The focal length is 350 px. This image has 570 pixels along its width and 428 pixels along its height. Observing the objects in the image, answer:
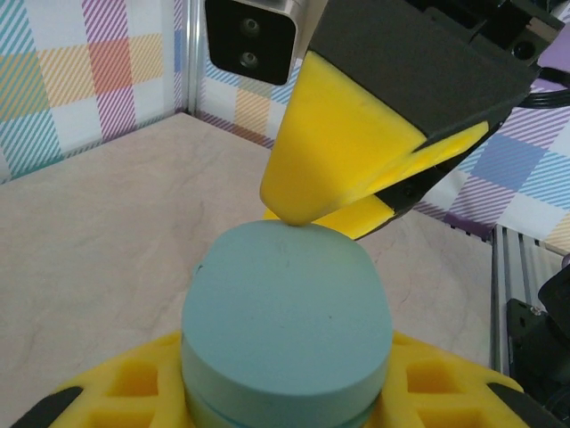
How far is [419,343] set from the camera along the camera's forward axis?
0.243ft

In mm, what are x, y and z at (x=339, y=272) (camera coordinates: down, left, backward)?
(12, -13, -74)

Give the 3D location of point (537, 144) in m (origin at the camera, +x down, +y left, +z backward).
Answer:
(-0.121, -0.444, -0.596)

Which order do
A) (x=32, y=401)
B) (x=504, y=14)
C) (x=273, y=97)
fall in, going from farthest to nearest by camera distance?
(x=273, y=97) > (x=32, y=401) > (x=504, y=14)

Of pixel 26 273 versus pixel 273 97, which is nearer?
pixel 26 273

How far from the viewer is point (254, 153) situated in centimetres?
72.9

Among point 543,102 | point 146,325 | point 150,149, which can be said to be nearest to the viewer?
point 543,102

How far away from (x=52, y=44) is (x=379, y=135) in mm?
630

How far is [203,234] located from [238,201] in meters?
0.101

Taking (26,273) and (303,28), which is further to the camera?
(26,273)

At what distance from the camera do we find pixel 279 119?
31.51 inches

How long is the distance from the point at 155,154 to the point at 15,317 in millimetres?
370

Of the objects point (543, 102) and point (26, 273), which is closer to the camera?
point (543, 102)

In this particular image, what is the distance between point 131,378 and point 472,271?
0.603 metres

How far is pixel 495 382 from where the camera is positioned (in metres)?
0.061

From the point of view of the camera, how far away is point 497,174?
646mm

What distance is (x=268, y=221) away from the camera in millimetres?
93

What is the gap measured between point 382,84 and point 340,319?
5.3cm

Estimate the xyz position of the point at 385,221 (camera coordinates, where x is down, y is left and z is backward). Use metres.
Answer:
(0.003, -0.046, -0.153)

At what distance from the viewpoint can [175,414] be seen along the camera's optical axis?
0.175 feet

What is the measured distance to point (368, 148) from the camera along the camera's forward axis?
80 millimetres

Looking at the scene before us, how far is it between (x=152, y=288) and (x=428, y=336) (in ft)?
1.153

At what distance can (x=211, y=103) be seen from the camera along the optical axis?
33.90 inches
